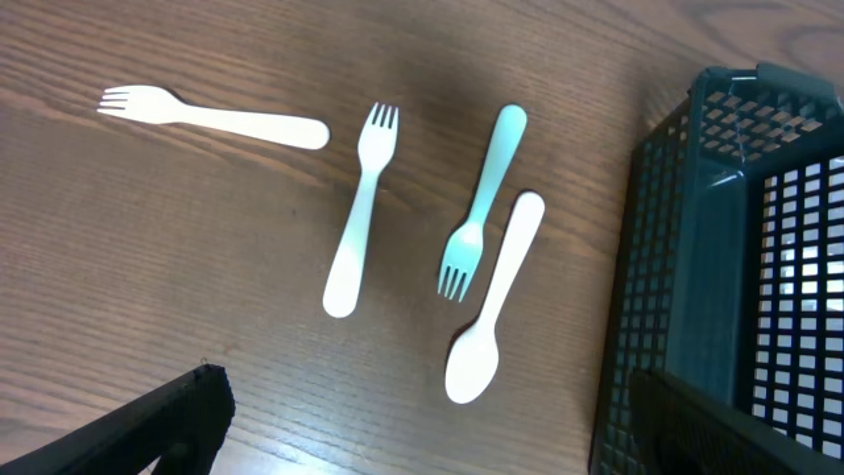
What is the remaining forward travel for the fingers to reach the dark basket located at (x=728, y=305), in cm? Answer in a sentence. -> The approach-axis offset between the TCP and the dark basket located at (x=728, y=305) is 20.2 cm.
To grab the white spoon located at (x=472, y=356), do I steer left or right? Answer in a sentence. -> The white spoon located at (x=472, y=356) is positioned to the gripper's right.
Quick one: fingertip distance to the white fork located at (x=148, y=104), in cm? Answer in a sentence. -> The separation between the fingertips and the white fork located at (x=148, y=104) measures 30.9 cm.
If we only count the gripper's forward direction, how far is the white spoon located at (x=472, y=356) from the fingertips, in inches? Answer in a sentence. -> The gripper's remaining advance to be level with the white spoon located at (x=472, y=356) is 6.2 in.
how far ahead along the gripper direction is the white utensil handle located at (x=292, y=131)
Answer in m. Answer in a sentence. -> The white utensil handle located at (x=292, y=131) lies ahead of the gripper tips, along the gripper axis, by 0.240 m.
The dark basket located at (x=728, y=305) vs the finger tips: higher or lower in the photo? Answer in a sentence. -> In the photo, the dark basket located at (x=728, y=305) appears higher than the finger tips.
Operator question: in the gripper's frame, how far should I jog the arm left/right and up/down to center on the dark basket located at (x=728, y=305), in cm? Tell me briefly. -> You'd move 23.5 cm right and 11.9 cm down.
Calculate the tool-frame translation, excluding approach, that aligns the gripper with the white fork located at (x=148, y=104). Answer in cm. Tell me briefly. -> It's 19.5 cm left and 2.5 cm up.
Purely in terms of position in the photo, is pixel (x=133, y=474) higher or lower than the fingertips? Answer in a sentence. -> In the photo, pixel (x=133, y=474) appears lower than the fingertips.
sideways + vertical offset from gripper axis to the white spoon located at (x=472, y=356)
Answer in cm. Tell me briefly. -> Shift 3.3 cm right and 13.0 cm down.
